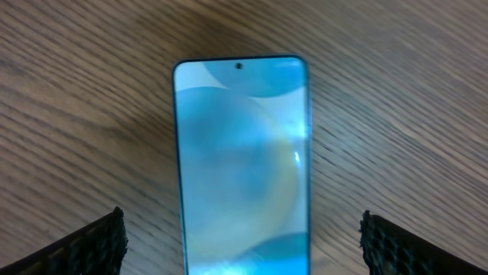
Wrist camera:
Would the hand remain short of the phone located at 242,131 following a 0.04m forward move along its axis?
Yes
